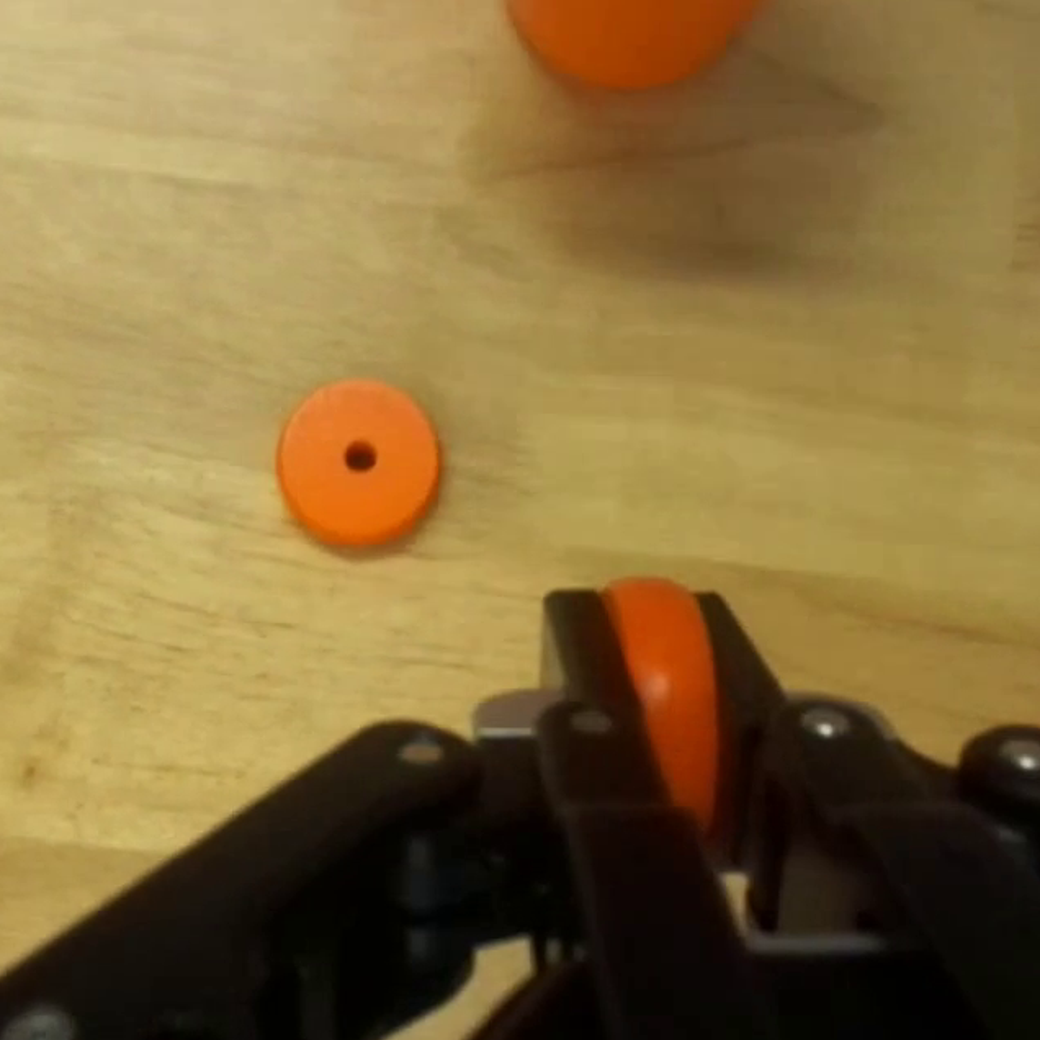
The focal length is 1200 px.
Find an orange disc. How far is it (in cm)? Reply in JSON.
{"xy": [357, 460], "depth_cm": 26.6}
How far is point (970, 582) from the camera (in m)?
0.276
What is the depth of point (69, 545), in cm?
26.6
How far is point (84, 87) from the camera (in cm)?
28.2
